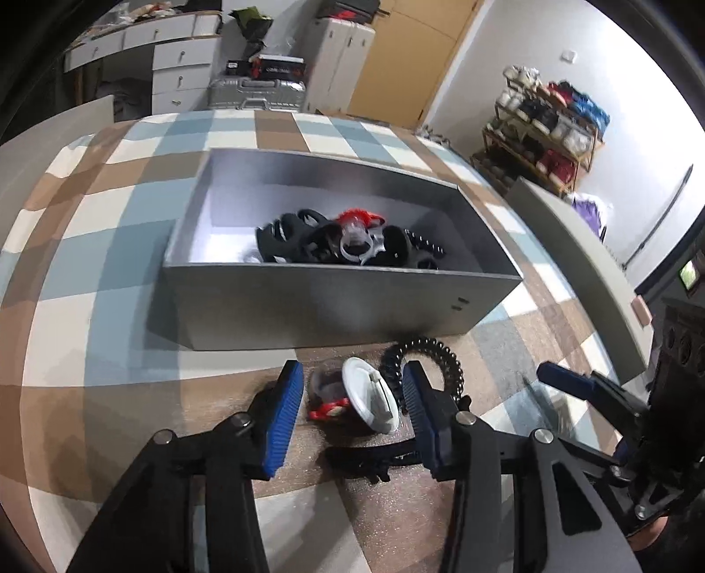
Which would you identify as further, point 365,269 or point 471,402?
point 471,402

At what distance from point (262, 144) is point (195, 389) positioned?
0.918 feet

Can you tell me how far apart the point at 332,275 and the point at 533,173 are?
64.59 inches

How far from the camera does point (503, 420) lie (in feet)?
0.502

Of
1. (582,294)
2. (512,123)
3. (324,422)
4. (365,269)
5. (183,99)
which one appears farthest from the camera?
(512,123)

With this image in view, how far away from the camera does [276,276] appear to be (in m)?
0.092

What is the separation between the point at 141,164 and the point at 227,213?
0.166 m

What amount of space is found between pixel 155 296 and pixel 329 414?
0.393 ft

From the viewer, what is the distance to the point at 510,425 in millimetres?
153

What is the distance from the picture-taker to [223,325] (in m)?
0.110

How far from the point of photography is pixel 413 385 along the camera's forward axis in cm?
10.1

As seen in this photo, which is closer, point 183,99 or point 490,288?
point 490,288

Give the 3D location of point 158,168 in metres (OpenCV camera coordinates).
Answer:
(-0.196, -0.135, 0.197)

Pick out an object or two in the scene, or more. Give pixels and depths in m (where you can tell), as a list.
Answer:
- grey box (330, 304): 0.115 m
- white round badge (372, 399): 0.111 m
- clear clip (359, 245)
- black spiral hair tie (434, 357)
- checked tablecloth (110, 265)

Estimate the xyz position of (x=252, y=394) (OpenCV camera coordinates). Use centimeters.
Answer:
(-4.9, 4.5, 12.1)

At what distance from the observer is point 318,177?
0.532 feet

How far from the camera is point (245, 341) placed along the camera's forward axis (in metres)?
0.125

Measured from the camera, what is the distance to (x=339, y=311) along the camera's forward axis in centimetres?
12.2
